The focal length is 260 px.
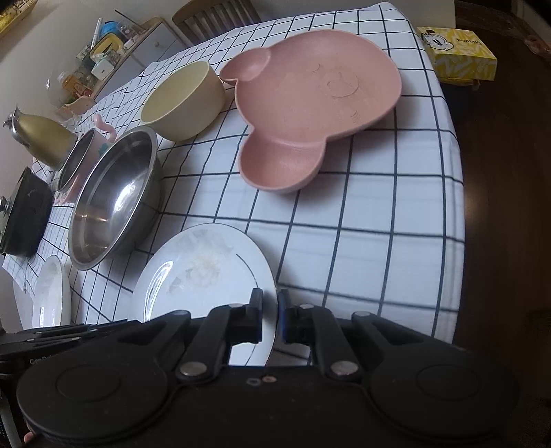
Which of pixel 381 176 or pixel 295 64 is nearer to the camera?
pixel 381 176

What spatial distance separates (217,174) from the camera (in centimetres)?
25.4

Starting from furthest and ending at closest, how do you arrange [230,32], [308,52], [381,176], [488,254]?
[488,254]
[230,32]
[308,52]
[381,176]

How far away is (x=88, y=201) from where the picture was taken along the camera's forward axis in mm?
304

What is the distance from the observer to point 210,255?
0.639 feet

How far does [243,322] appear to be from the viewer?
0.097 metres

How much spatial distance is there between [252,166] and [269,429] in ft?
0.617

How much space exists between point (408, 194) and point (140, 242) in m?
0.272

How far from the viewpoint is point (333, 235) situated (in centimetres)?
18.2

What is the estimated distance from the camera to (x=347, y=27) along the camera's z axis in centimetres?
26.8

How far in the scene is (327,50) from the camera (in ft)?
0.777

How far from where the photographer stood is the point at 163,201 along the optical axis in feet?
0.913

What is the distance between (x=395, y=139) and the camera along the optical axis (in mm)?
184

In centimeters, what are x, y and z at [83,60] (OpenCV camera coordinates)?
(-88.7, -82.9, 75.0)

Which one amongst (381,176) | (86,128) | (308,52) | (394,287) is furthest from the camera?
(86,128)

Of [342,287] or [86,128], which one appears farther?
[86,128]

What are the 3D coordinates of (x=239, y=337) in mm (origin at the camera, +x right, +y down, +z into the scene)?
(-12, 41, 95)

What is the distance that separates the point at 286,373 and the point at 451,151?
20.1 cm

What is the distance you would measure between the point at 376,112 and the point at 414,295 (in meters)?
0.138

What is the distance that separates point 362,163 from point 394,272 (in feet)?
0.294

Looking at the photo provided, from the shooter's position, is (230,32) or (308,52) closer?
(308,52)

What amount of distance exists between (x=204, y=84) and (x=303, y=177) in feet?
0.575

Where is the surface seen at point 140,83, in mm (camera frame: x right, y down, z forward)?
(-337, -391, 515)
